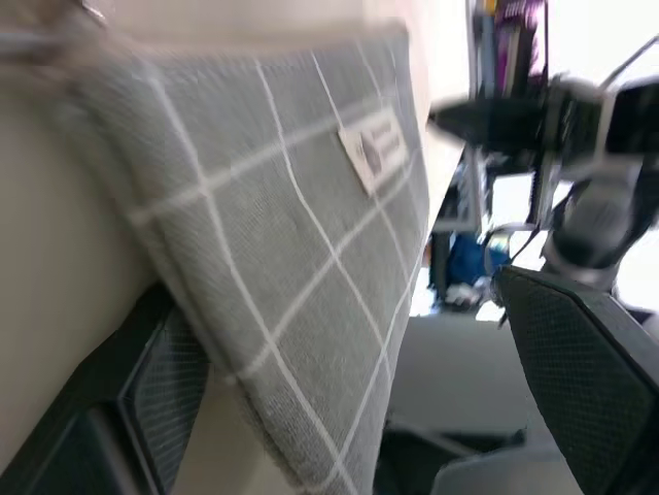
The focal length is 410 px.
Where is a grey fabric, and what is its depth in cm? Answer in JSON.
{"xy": [289, 268], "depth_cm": 8.8}
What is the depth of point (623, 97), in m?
0.222
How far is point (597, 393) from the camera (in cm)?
6.6
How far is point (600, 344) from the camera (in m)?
0.066
